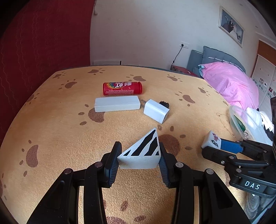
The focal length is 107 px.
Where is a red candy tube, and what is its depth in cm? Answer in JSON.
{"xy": [122, 88], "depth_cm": 23.1}
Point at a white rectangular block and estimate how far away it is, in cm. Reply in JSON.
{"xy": [117, 104], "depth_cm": 20.1}
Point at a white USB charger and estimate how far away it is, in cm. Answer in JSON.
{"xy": [156, 111], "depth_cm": 18.6}
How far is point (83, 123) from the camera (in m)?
0.174
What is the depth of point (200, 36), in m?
1.158
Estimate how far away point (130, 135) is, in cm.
17.0
